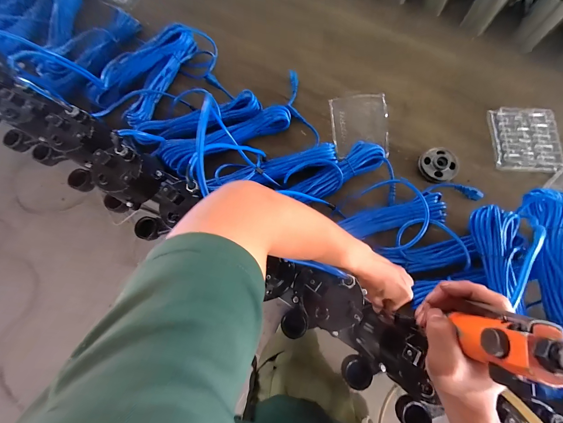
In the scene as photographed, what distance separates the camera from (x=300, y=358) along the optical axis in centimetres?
56.3

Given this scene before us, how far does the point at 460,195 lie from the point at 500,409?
478 mm

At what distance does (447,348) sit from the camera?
0.220 m

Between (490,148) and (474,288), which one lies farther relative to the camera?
(490,148)

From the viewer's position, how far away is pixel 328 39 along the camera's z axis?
77.8cm

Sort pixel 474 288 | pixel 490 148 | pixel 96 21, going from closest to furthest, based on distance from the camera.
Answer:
pixel 474 288
pixel 490 148
pixel 96 21

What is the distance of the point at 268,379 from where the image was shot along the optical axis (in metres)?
0.513

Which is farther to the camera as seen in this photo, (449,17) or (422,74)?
(449,17)

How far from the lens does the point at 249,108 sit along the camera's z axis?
0.668m

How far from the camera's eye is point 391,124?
696mm

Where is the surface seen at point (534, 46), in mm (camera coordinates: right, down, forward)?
(732, -478, 721)

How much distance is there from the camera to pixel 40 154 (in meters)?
0.660

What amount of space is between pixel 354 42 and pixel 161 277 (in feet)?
2.945

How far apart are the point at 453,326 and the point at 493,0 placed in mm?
935

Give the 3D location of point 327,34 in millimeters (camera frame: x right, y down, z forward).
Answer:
(143, -554, 780)

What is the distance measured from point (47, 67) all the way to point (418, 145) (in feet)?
3.568

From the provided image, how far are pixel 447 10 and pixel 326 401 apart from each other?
3.723ft

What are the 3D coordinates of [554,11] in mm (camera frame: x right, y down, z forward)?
(727, -533, 664)

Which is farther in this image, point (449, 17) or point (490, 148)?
point (449, 17)

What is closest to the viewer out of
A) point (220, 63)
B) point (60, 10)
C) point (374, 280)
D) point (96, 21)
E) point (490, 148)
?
point (374, 280)

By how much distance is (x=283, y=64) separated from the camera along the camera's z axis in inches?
29.53

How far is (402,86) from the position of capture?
0.718m

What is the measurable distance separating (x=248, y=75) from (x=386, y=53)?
1.386 ft
